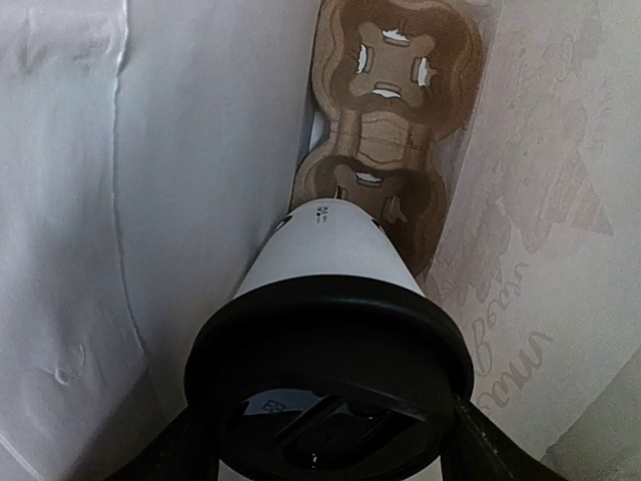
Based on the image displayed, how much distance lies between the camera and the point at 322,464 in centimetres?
8.6

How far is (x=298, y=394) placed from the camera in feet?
0.249

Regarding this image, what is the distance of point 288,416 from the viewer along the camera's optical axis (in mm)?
79

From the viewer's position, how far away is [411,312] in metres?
0.078

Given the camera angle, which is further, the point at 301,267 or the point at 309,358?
the point at 301,267

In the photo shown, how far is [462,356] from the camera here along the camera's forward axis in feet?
0.275

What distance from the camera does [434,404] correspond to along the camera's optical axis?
0.223 feet

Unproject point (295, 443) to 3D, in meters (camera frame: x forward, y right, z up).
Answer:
(0.083, -0.008, -0.057)

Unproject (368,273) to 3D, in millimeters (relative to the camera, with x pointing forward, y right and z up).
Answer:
(93, 12, -10)

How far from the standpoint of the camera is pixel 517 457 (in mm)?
55

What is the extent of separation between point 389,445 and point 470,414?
0.079 feet

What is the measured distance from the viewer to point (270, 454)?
8.3 cm

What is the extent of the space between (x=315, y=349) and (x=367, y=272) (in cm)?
3.0

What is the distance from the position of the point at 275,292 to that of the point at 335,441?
0.151 feet

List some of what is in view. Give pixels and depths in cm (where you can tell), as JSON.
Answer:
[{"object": "cardboard carrier", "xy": [386, 120]}, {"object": "paper bag", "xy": [150, 200]}, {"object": "takeout cup", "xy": [326, 256], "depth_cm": 10.1}]

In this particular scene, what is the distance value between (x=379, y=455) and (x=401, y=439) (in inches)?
0.41

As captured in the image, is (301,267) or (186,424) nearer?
(186,424)
